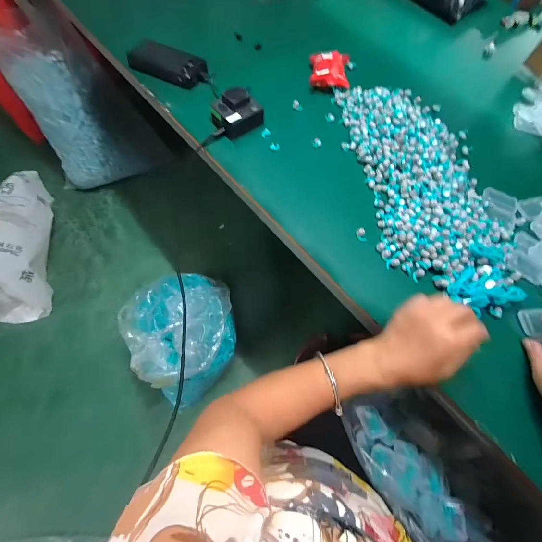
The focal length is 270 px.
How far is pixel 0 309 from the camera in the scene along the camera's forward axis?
1014 millimetres

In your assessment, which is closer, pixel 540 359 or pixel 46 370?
pixel 540 359

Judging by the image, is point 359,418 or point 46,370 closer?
point 359,418

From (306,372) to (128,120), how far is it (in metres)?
1.322

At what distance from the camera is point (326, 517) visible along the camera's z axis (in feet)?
0.804

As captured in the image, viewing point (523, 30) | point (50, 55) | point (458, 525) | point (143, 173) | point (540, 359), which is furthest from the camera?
point (143, 173)

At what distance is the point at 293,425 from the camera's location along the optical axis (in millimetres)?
303

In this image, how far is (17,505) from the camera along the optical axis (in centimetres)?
94.7

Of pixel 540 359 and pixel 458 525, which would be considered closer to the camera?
pixel 540 359

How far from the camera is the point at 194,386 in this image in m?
0.844

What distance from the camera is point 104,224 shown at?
1.230m

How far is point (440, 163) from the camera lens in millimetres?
457

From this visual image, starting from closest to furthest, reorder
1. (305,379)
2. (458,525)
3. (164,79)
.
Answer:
(305,379) → (458,525) → (164,79)

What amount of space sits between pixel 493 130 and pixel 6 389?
5.577 feet

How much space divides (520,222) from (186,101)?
2.139 feet

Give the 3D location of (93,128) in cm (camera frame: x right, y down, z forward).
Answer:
(-69.6, -56.0, 107.0)

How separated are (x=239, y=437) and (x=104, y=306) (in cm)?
100.4

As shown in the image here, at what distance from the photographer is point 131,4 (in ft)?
3.615

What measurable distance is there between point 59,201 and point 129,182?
0.315 meters

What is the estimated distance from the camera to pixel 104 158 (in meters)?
1.180

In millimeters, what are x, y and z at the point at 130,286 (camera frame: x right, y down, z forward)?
(-568, 61, 1105)

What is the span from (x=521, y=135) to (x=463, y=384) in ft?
1.800

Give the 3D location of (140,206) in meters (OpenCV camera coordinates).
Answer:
(-0.652, -0.322, 1.361)
